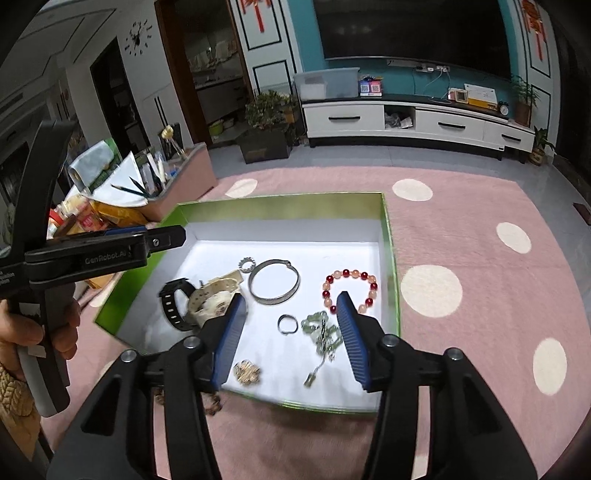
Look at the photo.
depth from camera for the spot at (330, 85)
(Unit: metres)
The camera is 1.38 metres from the spot at (330, 85).

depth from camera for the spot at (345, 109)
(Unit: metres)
The camera is 1.44 metres from the spot at (345, 109).

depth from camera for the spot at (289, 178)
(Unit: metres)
The camera is 0.44 metres from the spot at (289, 178).

